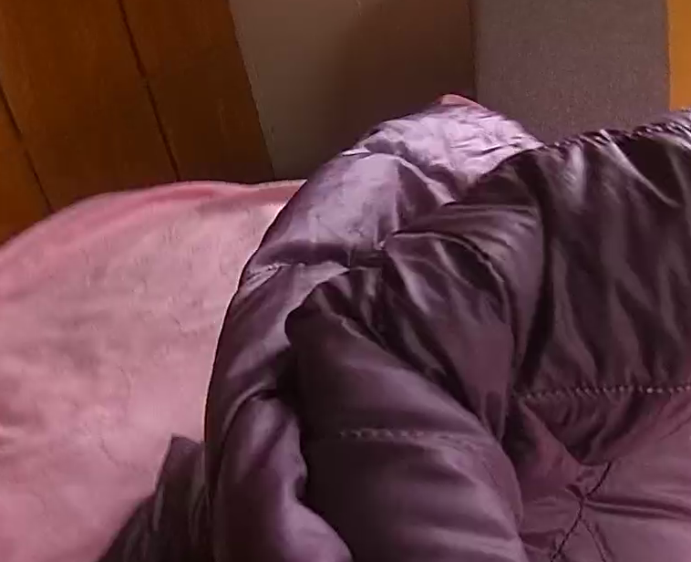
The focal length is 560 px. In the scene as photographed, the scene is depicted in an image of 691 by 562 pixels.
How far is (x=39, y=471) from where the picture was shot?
46.0cm

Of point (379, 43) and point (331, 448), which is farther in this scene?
point (379, 43)

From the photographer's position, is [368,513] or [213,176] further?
[213,176]

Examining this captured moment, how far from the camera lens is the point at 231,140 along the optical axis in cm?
159.8

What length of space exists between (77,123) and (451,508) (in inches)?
52.49

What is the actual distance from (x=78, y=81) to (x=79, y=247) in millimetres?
582

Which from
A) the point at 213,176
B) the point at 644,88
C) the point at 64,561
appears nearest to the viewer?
the point at 64,561

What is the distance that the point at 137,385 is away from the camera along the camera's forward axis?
0.53 meters

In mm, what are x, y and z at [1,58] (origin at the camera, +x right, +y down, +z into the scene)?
(-728, -506, 964)

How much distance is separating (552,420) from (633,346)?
0.074 ft

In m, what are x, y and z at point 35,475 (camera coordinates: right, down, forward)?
(-0.305, 0.175, 0.457)

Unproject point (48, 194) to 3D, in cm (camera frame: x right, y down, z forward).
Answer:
(-67.5, -22.1, 114.5)

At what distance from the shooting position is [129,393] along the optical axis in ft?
1.73

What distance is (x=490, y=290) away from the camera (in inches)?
4.02

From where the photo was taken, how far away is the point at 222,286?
637mm

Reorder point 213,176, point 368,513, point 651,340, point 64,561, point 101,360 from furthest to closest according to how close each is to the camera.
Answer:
point 213,176 > point 101,360 > point 64,561 > point 651,340 > point 368,513

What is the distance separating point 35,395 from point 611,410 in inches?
24.70

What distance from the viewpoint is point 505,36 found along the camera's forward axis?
0.99m

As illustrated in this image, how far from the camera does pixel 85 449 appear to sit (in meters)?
0.47

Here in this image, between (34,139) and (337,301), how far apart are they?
1.24 metres

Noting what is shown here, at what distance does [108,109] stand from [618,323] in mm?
1368

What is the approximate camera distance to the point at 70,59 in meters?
1.11

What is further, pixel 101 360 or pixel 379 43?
pixel 379 43
